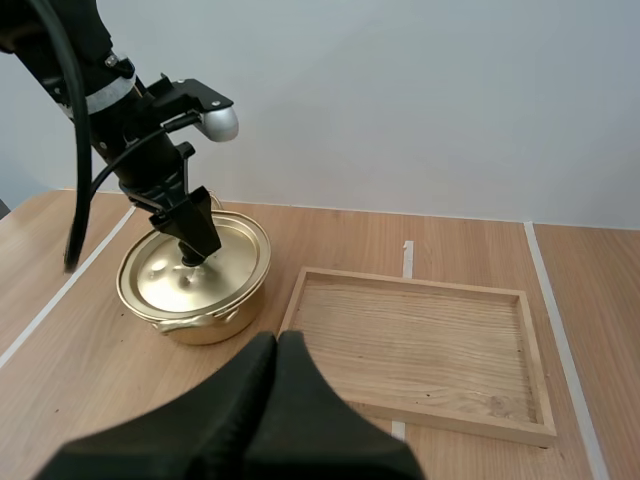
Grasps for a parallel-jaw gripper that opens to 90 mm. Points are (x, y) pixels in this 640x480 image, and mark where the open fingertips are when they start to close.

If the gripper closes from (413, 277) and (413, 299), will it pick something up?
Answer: Yes

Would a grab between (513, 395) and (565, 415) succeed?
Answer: Yes

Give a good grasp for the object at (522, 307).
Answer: [[397, 427], [399, 394]]

